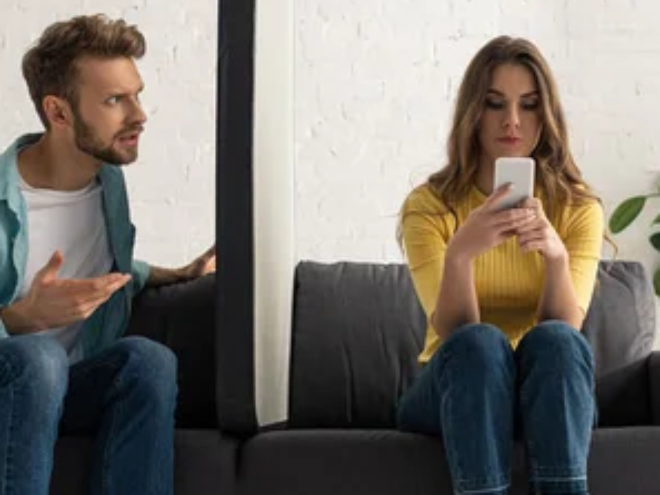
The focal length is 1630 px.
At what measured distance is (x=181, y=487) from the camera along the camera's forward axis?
2.66 metres

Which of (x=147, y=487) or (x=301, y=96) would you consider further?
(x=301, y=96)

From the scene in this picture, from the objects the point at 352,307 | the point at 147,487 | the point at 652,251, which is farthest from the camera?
the point at 652,251

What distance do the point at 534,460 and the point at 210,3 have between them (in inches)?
130

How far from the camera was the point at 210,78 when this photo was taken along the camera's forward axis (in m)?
5.53

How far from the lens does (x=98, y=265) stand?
2.91 meters

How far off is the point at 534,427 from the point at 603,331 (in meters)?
0.75

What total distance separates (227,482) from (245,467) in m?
0.04

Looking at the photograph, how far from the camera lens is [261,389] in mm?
2805

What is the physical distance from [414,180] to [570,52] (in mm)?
684

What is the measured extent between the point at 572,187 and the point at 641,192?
8.90 feet

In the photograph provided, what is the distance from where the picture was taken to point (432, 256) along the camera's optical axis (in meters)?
2.84

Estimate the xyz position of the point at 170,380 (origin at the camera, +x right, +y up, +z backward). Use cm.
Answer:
(-26, -22, -264)

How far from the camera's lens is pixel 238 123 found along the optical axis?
2.65 m

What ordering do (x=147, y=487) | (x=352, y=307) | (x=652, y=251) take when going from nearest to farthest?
1. (x=147, y=487)
2. (x=352, y=307)
3. (x=652, y=251)

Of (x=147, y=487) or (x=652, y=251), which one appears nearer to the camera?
(x=147, y=487)

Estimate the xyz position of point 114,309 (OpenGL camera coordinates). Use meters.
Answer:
(-0.39, -0.11, -2.96)

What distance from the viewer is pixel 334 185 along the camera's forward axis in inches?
217

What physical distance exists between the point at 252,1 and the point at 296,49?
9.47 ft

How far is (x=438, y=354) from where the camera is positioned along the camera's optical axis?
2621 millimetres

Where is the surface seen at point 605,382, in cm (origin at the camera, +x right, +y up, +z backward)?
(53, -26, -311)

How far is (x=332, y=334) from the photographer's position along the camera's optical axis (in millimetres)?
3317

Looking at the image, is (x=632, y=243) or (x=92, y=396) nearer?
(x=92, y=396)
